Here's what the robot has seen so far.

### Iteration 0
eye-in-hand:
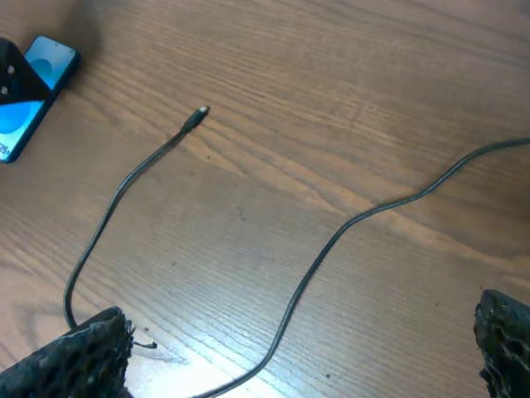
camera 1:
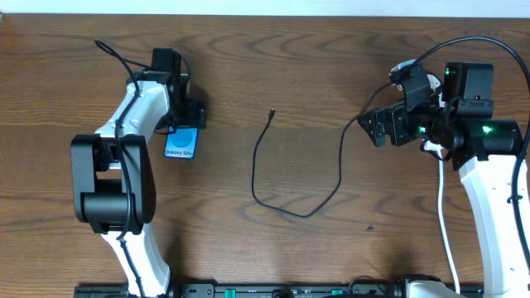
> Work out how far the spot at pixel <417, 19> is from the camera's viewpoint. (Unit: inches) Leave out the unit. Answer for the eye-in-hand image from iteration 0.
13.8
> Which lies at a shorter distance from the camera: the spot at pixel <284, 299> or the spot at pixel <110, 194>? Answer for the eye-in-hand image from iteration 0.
spot at pixel <284, 299>

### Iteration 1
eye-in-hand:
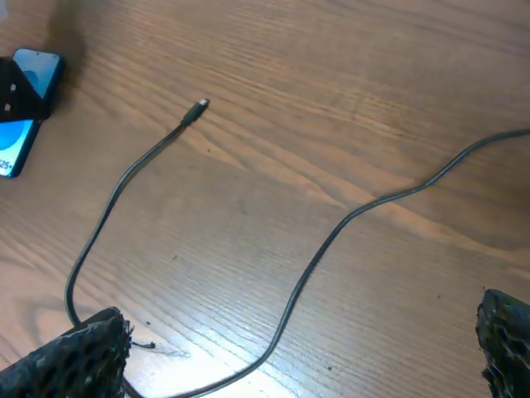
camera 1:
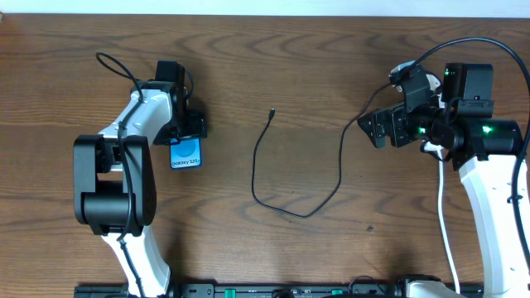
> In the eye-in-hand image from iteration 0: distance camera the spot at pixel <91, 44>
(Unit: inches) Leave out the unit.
17.7

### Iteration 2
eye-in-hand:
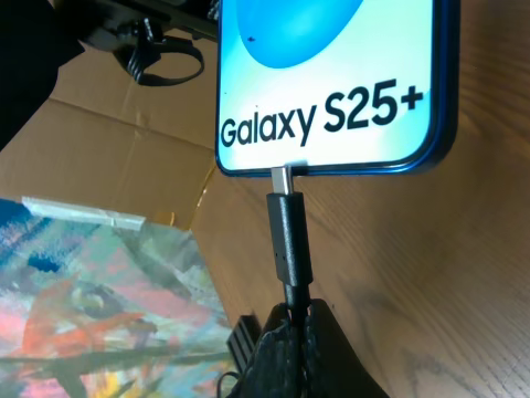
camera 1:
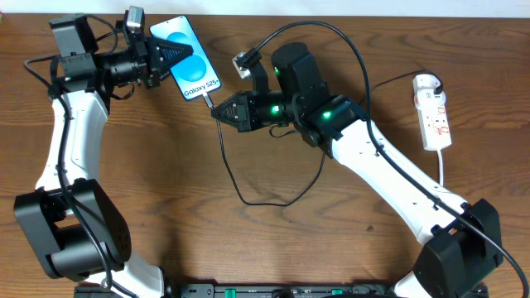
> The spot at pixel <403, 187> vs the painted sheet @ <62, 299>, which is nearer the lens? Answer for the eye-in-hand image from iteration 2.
spot at pixel <403, 187>
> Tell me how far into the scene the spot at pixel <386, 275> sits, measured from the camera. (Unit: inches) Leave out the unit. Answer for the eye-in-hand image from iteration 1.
11.8
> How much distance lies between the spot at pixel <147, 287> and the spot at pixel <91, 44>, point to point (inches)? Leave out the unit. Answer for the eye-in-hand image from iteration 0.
12.0
